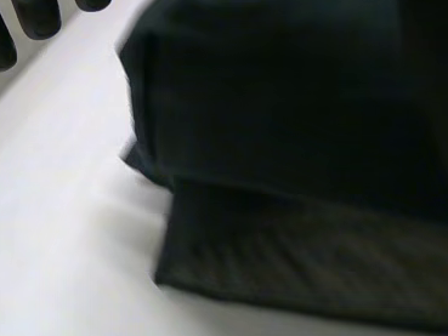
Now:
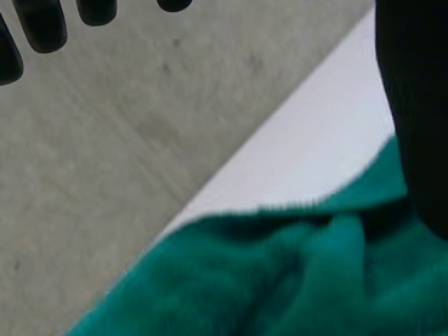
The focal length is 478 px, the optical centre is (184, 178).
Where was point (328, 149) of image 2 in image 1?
[62, 97]
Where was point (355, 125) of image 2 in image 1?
[88, 72]
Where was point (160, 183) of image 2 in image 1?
out of view
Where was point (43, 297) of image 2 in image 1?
out of view
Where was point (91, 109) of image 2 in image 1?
out of view
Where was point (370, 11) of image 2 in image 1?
out of view
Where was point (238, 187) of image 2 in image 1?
out of view
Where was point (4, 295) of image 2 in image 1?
out of view
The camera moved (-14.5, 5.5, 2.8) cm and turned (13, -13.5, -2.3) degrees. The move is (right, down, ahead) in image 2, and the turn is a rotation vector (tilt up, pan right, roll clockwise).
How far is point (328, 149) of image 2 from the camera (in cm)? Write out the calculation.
In image 1: (62, 97)
Lens distortion: small
Corrected for the turn = (62, 97) rotated by (-13, 13.5, 2.3) degrees = (179, 205)
Parallax in x = 179 - 328 = -149 px
Pixels from centre = 179 - 184 = -5 px
Depth = (focal length * move right - pixels from centre * move ahead) / parallax = (478 * (-14.5) - (-5) * 2.8) / (-149) = (-6931 - (-14)) / (-149) = -6917 / (-149) = 46.4 cm
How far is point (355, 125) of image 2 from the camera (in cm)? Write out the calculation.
In image 1: (88, 72)
Lens distortion: small
Corrected for the turn = (88, 72) rotated by (-13, 13.5, 2.3) degrees = (205, 182)
Parallax in x = 205 - 355 = -150 px
Pixels from centre = 205 - 184 = 21 px
Depth = (focal length * move right - pixels from centre * move ahead) / parallax = (478 * (-14.5) - 21 * 2.8) / (-150) = (-6931 - 58.8) / (-150) = -6989.8 / (-150) = 46.6 cm
